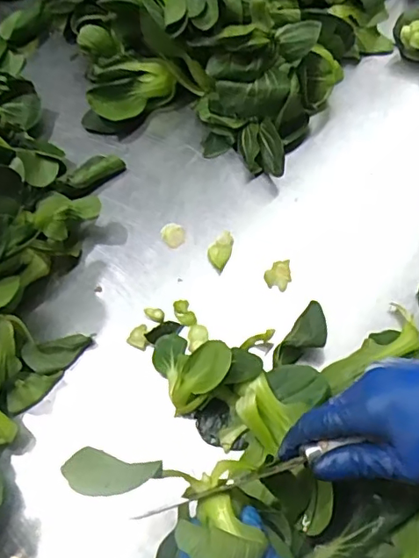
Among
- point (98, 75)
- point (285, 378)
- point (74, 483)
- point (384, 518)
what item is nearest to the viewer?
point (74, 483)

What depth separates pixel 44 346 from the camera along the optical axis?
17.16 inches

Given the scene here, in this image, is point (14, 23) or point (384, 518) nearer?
point (384, 518)

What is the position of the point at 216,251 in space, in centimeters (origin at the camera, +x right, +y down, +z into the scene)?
(0.6, -2.5, 47.4)

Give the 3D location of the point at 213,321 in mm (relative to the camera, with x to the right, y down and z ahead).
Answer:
(4, 36, 448)

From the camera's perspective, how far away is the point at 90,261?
48.1 centimetres

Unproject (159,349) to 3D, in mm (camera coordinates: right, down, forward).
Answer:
(-41, 58, 434)

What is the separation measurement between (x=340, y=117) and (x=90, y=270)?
292 mm

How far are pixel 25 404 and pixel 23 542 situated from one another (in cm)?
9.9

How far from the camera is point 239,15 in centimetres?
48.2

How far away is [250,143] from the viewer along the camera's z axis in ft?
1.641

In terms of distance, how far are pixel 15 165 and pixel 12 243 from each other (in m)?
0.067

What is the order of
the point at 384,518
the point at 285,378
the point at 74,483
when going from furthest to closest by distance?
the point at 285,378
the point at 384,518
the point at 74,483

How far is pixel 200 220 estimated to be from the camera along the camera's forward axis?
19.35 inches

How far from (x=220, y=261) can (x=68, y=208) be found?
0.451 ft

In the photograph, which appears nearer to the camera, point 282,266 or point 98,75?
point 282,266

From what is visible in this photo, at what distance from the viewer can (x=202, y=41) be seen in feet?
1.542

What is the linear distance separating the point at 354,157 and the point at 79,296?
0.293 meters

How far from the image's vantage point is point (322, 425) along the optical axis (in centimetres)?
31.9

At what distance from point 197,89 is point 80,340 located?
0.276m

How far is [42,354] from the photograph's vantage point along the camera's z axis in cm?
43.4

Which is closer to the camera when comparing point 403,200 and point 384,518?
point 384,518

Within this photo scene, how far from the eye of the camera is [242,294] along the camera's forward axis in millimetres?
459
